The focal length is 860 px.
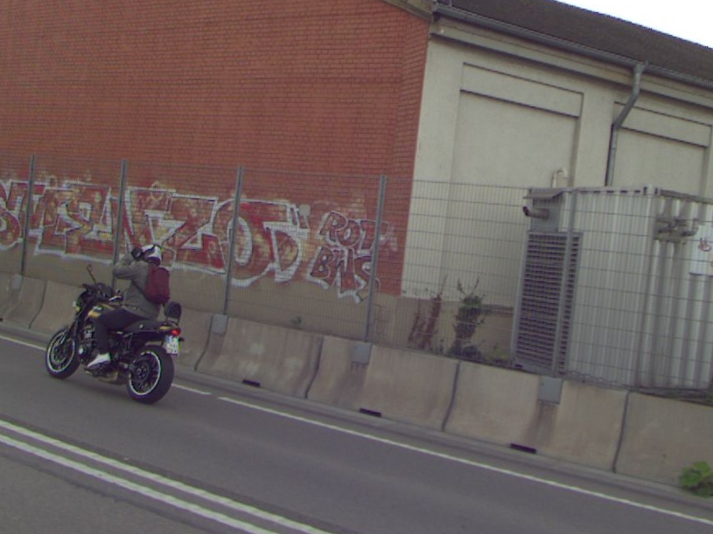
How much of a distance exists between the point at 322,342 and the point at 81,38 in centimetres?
994

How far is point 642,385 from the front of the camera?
1064 centimetres

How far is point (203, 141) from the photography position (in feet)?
52.1

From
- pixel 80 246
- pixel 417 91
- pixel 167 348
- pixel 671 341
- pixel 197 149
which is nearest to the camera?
pixel 167 348

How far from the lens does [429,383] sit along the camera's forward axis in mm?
10425

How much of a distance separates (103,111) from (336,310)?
6.87 meters

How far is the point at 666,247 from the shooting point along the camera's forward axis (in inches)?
422

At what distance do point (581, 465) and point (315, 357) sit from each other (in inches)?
151

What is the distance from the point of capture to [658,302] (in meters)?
10.7

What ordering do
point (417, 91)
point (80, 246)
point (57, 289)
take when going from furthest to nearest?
point (80, 246)
point (57, 289)
point (417, 91)

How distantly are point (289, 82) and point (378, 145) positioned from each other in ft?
7.09

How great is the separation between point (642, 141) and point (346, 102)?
539 centimetres

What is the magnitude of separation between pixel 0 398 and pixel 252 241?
705 centimetres

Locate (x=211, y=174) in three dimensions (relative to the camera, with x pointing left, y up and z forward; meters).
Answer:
(2.62, 1.61, 15.70)

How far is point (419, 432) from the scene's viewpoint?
9953mm

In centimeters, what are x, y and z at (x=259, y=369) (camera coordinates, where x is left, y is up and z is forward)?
(132, -134, 1179)

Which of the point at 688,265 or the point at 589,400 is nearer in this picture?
the point at 589,400

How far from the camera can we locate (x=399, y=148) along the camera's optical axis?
1346 centimetres

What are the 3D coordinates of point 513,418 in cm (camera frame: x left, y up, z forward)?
(-180, -166, 979)

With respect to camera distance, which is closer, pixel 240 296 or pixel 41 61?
pixel 240 296

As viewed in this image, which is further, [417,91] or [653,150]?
[653,150]

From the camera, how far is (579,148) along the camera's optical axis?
47.5ft

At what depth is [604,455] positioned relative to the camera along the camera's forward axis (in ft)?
29.9
